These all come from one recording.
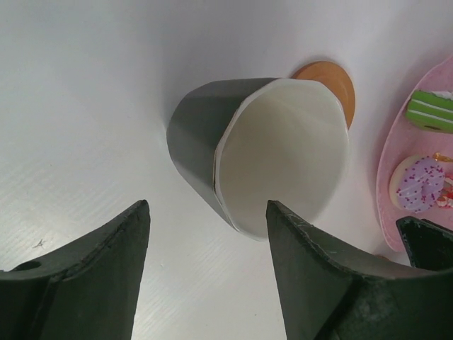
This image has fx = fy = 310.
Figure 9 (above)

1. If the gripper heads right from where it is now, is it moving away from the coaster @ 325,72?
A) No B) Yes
A)
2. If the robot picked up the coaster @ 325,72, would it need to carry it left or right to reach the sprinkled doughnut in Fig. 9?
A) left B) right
B)
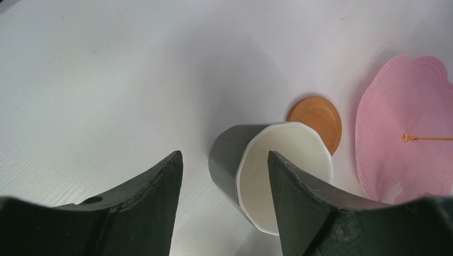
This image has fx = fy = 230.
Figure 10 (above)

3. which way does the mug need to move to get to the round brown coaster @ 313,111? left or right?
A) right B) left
A)
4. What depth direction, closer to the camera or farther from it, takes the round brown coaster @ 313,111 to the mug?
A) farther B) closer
B)
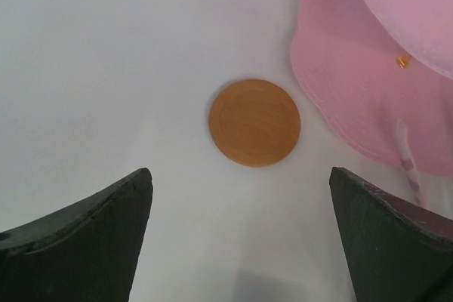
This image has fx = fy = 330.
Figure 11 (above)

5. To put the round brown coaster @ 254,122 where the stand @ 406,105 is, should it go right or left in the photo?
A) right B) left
A)
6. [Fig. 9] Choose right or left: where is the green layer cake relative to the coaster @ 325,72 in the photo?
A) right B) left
A)
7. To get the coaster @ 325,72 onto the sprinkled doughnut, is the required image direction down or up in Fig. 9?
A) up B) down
B)
